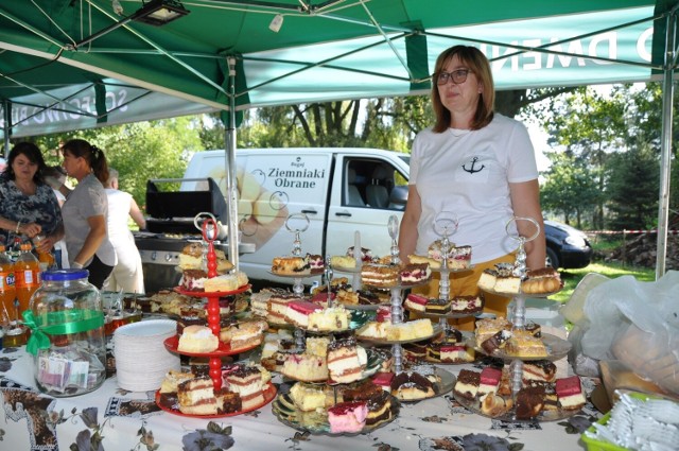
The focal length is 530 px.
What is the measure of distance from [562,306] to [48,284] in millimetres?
2043

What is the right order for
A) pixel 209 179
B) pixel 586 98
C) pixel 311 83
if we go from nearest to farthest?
pixel 311 83, pixel 209 179, pixel 586 98

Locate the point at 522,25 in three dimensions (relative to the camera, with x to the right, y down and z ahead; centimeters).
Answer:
(145, -158, 418)

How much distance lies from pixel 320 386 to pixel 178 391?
1.43 feet

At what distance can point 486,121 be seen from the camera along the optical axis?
102 inches

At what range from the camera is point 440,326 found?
2068 mm

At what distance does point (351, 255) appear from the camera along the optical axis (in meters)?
2.63

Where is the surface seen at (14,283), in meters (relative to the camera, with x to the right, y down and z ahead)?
(-1.61, 0.29, 2.61)

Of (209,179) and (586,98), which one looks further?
(586,98)

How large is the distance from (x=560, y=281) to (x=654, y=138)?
16.0 meters

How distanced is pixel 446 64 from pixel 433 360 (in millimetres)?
1394

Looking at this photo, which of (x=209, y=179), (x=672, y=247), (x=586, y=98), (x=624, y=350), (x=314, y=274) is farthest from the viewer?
(x=586, y=98)

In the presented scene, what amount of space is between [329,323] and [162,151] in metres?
22.7

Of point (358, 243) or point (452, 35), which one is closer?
point (358, 243)

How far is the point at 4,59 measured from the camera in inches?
227

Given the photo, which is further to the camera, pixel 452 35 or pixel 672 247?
pixel 672 247

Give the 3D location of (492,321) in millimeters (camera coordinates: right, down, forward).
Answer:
(530, 330, 1825)

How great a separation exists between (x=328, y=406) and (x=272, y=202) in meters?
6.84

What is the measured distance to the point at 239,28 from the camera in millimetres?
4648

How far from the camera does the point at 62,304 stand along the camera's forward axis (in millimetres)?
2029

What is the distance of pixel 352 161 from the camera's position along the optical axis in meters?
7.89

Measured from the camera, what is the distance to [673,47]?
3.75 metres

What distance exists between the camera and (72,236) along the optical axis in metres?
4.25
